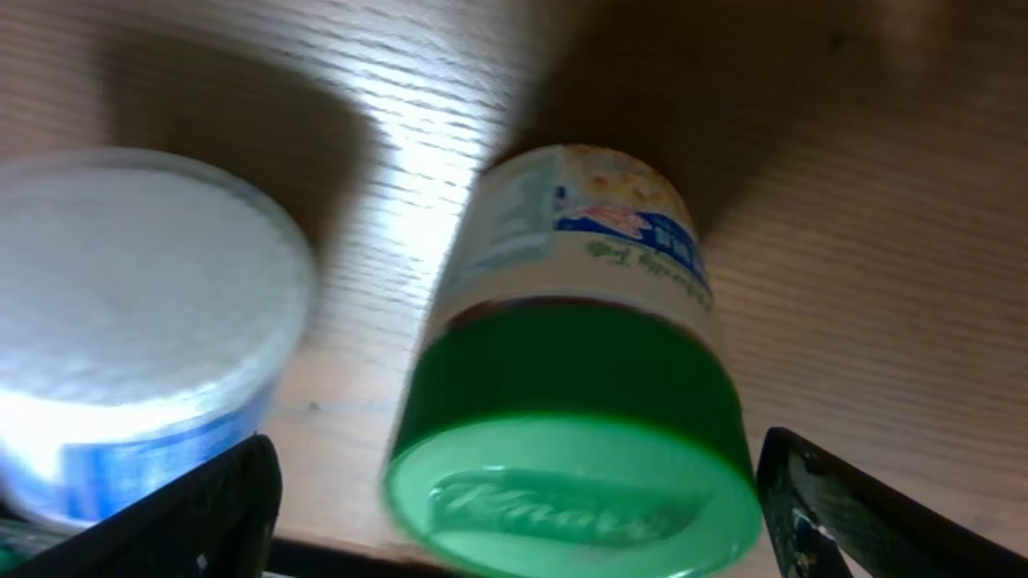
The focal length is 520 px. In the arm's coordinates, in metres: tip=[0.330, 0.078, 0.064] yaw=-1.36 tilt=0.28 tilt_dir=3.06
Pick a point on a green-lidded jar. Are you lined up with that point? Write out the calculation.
Green-lidded jar: pixel (569, 472)
Where the gripper would land: (508, 477)
Gap right in the image ≈ 0.010 m
Gap up in the image ≈ 0.014 m
Image right, in the arm's axes = (cos(yaw), sin(yaw)) = (cos(-1.36), sin(-1.36)) = (0.209, -0.978)
Image up, in the arm's axes = (-sin(yaw), cos(yaw)) = (0.978, 0.209)
Move = gap right * image right + gap up * image up = 0.010 * (0.209, -0.978) + 0.014 * (0.978, 0.209) = (0.016, -0.007) m
Goal = tip + move = (0.330, 0.078) + (0.016, -0.007) = (0.346, 0.071) m
Distance to move = sqrt(0.016^2 + (-0.007)^2) = 0.017 m
Lined up (within 0.02 m)? 0.017 < 0.02, so yes
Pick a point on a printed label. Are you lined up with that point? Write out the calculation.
Printed label: pixel (575, 232)
Where the gripper would land: (508, 477)
Gap right in the image ≈ 0.011 m
Gap up in the image ≈ 0.030 m
Image right, in the arm's axes = (cos(yaw), sin(yaw)) = (cos(-1.36), sin(-1.36)) = (0.209, -0.978)
Image up, in the arm's axes = (-sin(yaw), cos(yaw)) = (0.978, 0.209)
Move = gap right * image right + gap up * image up = 0.011 * (0.209, -0.978) + 0.030 * (0.978, 0.209) = (0.032, -0.004) m
Goal = tip + move = (0.330, 0.078) + (0.032, -0.004) = (0.362, 0.074) m
Distance to move = sqrt(0.032^2 + (-0.004)^2) = 0.032 m
Lined up (within 0.02 m)? 0.032 >= 0.02, so no
